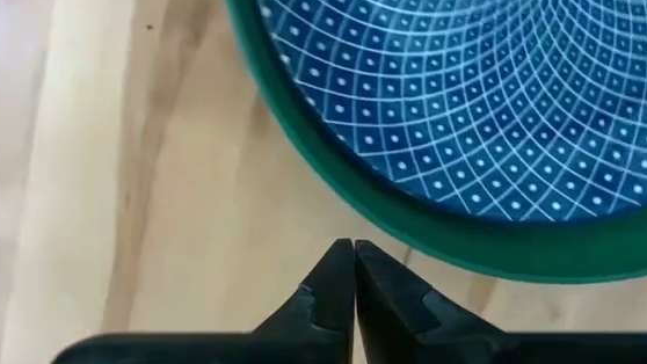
The range from the camera to point <361, 182> is 6.1 inches.
Between point <177, 268> and point <430, 332>, the one that comes first in depth is point <430, 332>.
Measured in 3D, the distance from point <430, 332> to point <467, 295> is 5.2 inches.
Looking through the camera, point <467, 295> is about 6.9 inches away.
Measured from the camera, point <89, 15> is 5.9 inches away.
The estimated depth of point <245, 121> from the camera is 6.3 inches.
From the viewpoint of this photo, point <79, 37> is 6.0 inches away.
